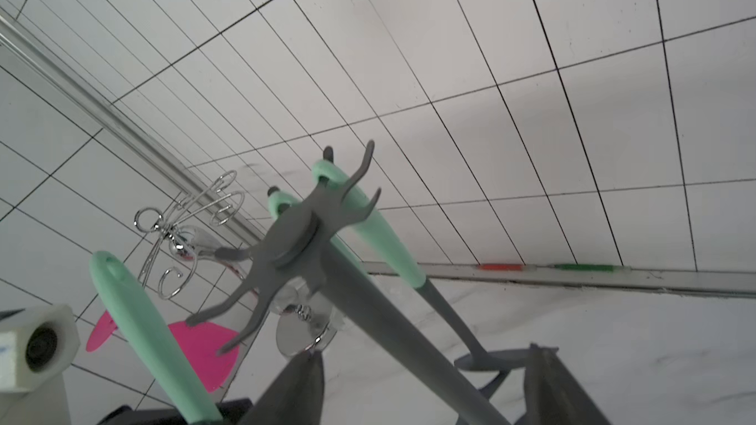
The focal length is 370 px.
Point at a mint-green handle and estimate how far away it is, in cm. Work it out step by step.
Position in the image: (196, 406)
Endpoints: (95, 253), (206, 422)
Size in the image = sqrt((206 - 95)^2 + (422 - 253)^2) = 202 px
Actual size ≈ 10.3 cm
Depth = focal length * actual size / size in the image = 370 * 10.3 / 202 = 18.9 cm
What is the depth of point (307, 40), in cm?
40.6
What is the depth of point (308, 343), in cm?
65.5
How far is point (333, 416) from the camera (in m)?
0.56
